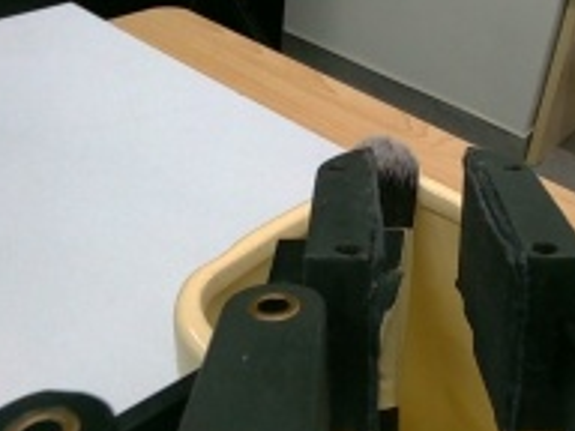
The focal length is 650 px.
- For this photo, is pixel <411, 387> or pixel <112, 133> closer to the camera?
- pixel <411, 387>
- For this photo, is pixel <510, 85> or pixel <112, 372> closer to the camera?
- pixel <112, 372>
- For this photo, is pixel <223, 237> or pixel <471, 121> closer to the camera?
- pixel <223, 237>
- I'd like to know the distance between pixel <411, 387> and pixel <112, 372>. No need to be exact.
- approximately 0.12 meters
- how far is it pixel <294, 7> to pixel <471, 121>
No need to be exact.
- approximately 0.62 meters
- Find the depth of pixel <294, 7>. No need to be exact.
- approximately 1.80 meters
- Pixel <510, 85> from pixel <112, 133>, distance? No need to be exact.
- approximately 1.22 meters
